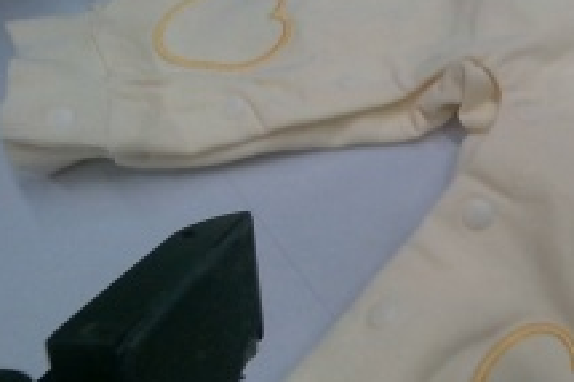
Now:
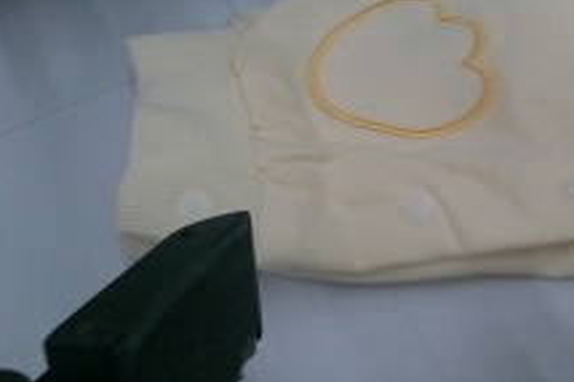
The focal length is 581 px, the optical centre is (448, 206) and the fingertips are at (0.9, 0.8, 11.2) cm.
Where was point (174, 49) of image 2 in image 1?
[45, 27]
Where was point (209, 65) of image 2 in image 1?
[73, 35]
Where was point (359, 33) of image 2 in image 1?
[193, 7]
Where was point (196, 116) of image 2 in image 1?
[60, 64]
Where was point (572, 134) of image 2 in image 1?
[347, 51]
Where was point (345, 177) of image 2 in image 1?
[178, 94]
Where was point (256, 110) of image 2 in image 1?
[109, 58]
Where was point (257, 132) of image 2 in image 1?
[110, 71]
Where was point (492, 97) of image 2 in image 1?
[290, 35]
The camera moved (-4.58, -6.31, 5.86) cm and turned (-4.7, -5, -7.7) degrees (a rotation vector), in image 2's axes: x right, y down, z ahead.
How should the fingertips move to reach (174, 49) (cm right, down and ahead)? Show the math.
In image 1: (45, 27)
Lens distortion: small
Without the rotation = (45, 27) rotated by (4.7, 5, 7.7) degrees = (134, -64)
Parallax in y = -64 − 49 = -113 px
Pixels from centre = -64 − 206 = -270 px
Depth = (focal length × move down − pixels from centre × move ahead) ÷ parallax = (581 × (-6.31) − (-270) × 5.86) ÷ (-113) = (-3666.11 − (-1582.2)) ÷ (-113) = -2083.91 ÷ (-113) = 18.4 cm
Right of the camera = (x − centre x) × depth ÷ focal length = (174 − 448) × 18.4 ÷ 581 = -8.7 cm
Down from the camera = (y − centre y) × depth ÷ focal length = (49 − 206) × 18.4 ÷ 581 = -5.0 cm
Offset = (right, down, depth) − fingertips = (-8.7, -5.0, 18.4) − (0.9, 0.8, 11.2) = (-9.6, -5.8, 7.2) cm
Would closing now pinch that exact spot? no
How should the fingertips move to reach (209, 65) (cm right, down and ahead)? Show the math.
In image 1: (73, 35)
Lens distortion: small
Without the rotation = (73, 35) rotated by (4.7, 5, 7.7) degrees = (159, -53)
Parallax in y = -53 − 65 = -118 px
Pixels from centre = -53 − 206 = -259 px
Depth = (focal length × move down − pixels from centre × move ahead) ÷ parallax = (581 × (-6.31) − (-259) × 5.86) ÷ (-118) = (-3666.11 − (-1517.74)) ÷ (-118) = -2148.37 ÷ (-118) = 18.2 cm
Right of the camera = (x − centre x) × depth ÷ focal length = (209 − 448) × 18.2 ÷ 581 = -7.5 cm
Down from the camera = (y − centre y) × depth ÷ focal length = (65 − 206) × 18.2 ÷ 581 = -4.4 cm
Offset = (right, down, depth) − fingertips = (-7.5, -4.4, 18.2) − (0.9, 0.8, 11.2) = (-8.4, -5.2, 7.0) cm
Would closing now pinch that exact spot? no
